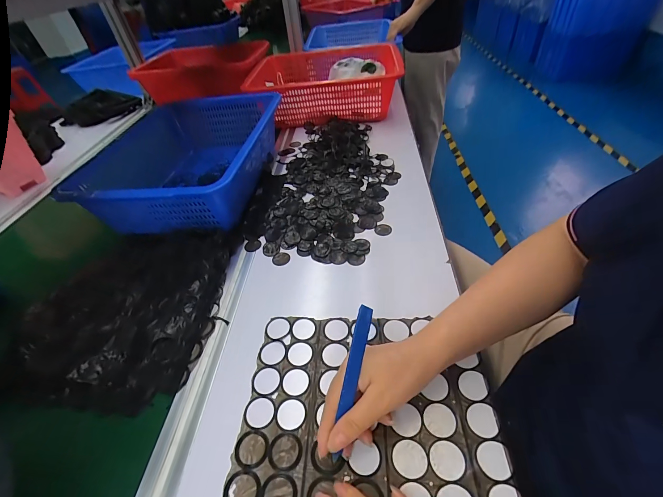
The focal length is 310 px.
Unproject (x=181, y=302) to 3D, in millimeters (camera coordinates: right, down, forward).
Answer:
(-212, 77, 436)

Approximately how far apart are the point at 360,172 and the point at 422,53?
2.992 feet

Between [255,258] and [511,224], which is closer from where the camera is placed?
[255,258]

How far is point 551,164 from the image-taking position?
6.738ft

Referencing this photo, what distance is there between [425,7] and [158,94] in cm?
86.9

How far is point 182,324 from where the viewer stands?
0.41 m

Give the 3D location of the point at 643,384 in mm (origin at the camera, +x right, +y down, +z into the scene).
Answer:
(185, 80, 182)

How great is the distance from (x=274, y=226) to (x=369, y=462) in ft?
1.20

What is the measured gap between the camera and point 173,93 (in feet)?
3.06

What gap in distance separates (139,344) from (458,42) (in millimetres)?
1533

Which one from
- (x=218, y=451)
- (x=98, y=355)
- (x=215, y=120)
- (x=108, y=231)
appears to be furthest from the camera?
(x=215, y=120)

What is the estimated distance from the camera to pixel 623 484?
18.2 cm

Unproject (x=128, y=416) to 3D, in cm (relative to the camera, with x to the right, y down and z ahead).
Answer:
(-22.7, 18.8, 34.5)

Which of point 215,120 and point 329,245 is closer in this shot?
point 329,245

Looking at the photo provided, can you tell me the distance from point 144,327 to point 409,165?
53.9 centimetres

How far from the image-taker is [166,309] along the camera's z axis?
42.9 cm

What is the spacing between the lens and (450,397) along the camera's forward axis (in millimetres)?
318

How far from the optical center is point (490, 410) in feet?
1.00

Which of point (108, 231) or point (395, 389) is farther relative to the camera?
point (108, 231)

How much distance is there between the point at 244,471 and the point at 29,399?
283 millimetres

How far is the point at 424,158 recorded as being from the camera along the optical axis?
1661 millimetres

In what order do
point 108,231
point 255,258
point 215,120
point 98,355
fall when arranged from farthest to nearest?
point 215,120 → point 108,231 → point 255,258 → point 98,355

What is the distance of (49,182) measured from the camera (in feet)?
2.36
